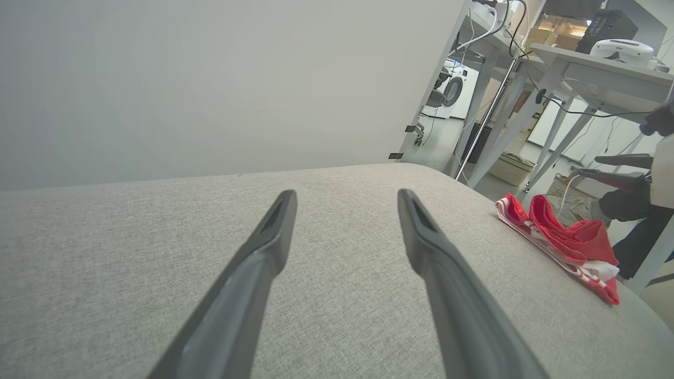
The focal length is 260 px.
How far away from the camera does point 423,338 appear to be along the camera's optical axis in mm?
178

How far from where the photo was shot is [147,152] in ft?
1.42

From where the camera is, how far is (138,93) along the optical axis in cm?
38.4

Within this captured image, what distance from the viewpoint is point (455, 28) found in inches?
26.32

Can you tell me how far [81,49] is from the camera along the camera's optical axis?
0.32 metres

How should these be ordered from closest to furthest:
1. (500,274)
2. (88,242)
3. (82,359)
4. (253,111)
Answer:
(82,359) → (88,242) → (500,274) → (253,111)

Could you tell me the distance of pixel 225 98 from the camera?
0.46m

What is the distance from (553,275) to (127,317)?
0.43 metres

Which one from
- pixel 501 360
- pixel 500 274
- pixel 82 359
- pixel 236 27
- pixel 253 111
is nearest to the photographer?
pixel 501 360

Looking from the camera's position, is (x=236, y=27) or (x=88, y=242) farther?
(x=236, y=27)

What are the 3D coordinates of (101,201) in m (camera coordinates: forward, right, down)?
(0.211, -0.200, 0.019)

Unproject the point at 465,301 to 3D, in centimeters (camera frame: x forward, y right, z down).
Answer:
(6.2, 3.1, 3.0)

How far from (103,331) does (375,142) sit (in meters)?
0.68

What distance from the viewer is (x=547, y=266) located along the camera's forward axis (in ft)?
1.09

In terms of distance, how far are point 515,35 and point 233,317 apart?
3.935 feet

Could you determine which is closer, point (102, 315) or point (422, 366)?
point (102, 315)

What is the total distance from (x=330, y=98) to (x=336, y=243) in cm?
41.7

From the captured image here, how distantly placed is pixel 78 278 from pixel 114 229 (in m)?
0.05

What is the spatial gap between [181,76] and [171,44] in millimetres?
46

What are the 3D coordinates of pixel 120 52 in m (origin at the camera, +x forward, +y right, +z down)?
(0.348, -0.305, -0.179)

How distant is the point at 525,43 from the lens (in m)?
0.97

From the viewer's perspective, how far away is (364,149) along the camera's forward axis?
2.412 feet

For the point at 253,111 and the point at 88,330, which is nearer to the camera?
the point at 88,330
